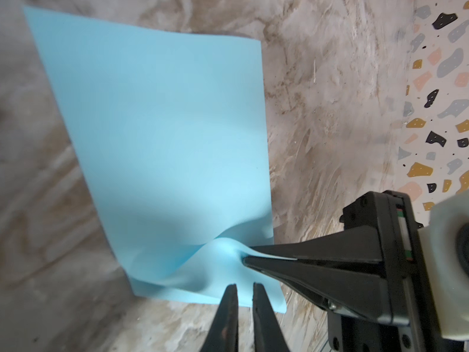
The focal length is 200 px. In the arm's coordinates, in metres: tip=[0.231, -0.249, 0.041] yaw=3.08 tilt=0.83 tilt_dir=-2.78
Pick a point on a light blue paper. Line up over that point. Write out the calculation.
Light blue paper: at (160, 96)
Spot straight below the gripper: (205, 271)
Gap right in the image: about -0.020 m
Gap up in the image: about 0.087 m
Image right, in the arm's axes = (cos(yaw), sin(yaw)) = (cos(3.08), sin(3.08)) = (-0.998, 0.062)
Image up, in the arm's axes = (-sin(yaw), cos(yaw)) = (-0.062, -0.998)
Move = gap right * image right + gap up * image up = -0.020 * (-0.998, 0.062) + 0.087 * (-0.062, -0.998) = (0.015, -0.088) m
Goal = tip + move = (0.231, -0.249) + (0.015, -0.088) = (0.246, -0.337) m
Length of the move = sqrt(0.015^2 + (-0.088)^2) = 0.089 m
Lined up before the move (within 0.02 m)? 0.089 >= 0.02, so no
